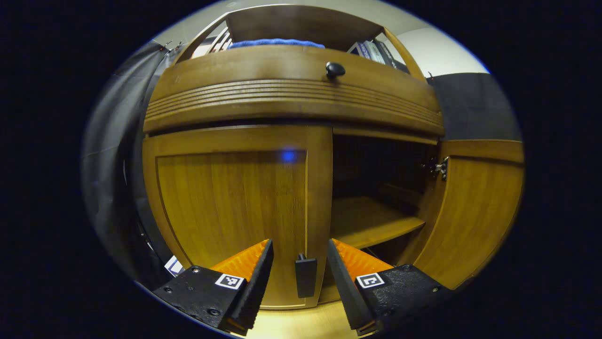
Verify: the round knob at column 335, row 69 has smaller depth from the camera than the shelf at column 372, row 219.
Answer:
yes
